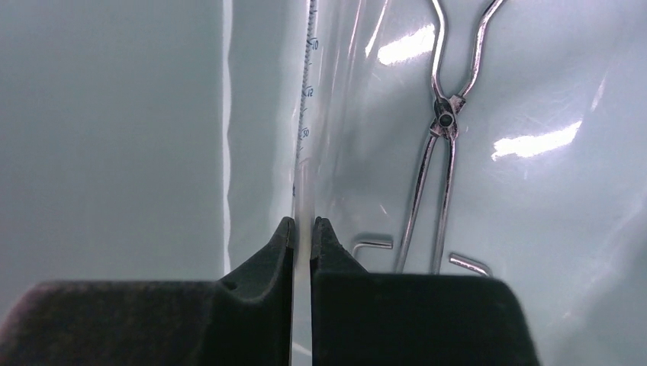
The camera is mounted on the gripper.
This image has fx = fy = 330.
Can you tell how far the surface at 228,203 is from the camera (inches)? 8.4 inches.
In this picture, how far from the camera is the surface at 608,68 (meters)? 0.118 meters.
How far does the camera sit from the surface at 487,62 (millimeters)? 131 millimeters.
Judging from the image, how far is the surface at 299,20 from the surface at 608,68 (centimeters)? 12.4 centimeters.
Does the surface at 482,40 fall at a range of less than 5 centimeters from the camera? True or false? False.
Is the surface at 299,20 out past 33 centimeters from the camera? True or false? False.
